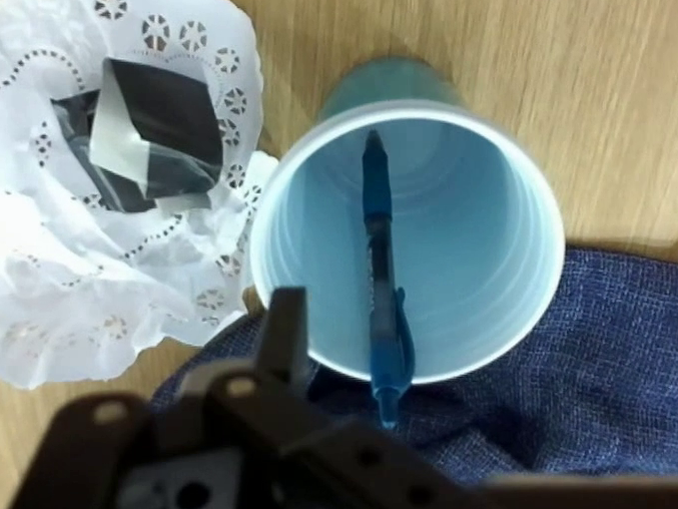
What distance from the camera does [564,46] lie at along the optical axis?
0.315 metres

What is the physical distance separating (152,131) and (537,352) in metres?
0.224

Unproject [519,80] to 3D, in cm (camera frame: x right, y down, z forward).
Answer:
(8.0, -7.8, 32.3)

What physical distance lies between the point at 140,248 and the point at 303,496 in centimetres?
26.9

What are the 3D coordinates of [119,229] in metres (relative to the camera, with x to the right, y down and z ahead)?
(-0.101, -0.012, 0.343)

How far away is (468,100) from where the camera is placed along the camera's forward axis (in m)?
0.328

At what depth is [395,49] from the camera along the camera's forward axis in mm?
318

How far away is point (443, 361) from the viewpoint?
0.254 meters

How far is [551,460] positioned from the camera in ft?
1.274

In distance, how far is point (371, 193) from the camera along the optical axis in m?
0.301

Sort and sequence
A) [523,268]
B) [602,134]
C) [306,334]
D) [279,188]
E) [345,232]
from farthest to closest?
[602,134], [345,232], [523,268], [279,188], [306,334]

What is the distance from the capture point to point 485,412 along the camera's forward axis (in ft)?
1.323

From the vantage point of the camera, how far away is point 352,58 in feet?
1.051

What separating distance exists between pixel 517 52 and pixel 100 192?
0.197 meters

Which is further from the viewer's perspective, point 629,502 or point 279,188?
point 279,188

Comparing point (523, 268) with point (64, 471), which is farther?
point (523, 268)

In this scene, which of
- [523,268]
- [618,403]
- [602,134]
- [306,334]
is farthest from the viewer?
[618,403]

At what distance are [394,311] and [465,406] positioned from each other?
0.156 m

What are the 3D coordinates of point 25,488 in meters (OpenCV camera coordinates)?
(-0.039, 0.029, 0.095)

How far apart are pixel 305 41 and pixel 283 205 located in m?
0.105

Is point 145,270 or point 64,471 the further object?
point 145,270

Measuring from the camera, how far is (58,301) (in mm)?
363
